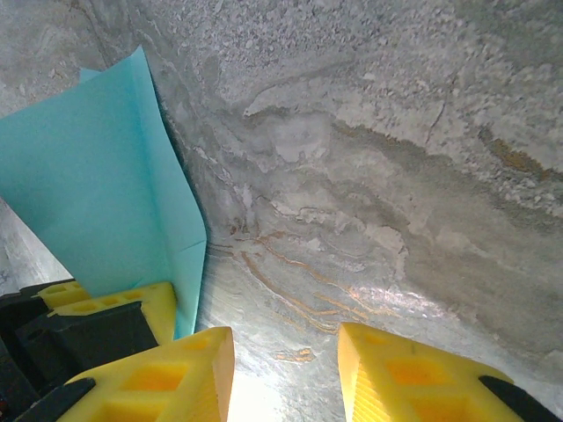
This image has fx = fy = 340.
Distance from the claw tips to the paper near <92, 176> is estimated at 14.1 cm.
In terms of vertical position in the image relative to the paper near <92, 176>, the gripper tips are further down.
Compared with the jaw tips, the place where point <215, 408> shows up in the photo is lower.
